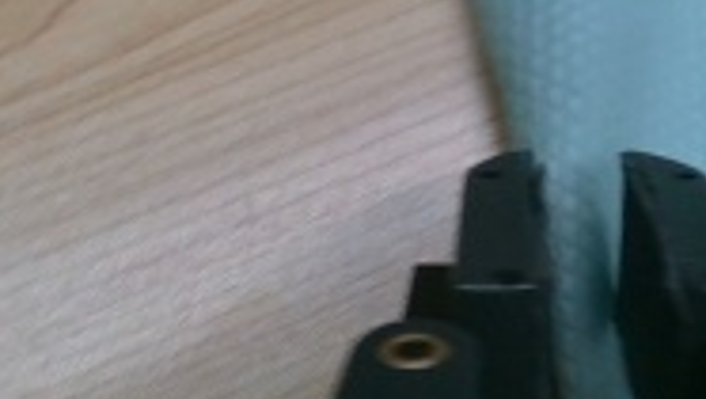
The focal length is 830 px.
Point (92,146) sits 12.1 cm from the camera.
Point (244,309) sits 11.2 cm from the camera.
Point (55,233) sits 11.6 cm from the camera.
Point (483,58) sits 12.6 cm from the camera.
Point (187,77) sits 12.5 cm from the camera.
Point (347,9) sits 13.0 cm from the camera.
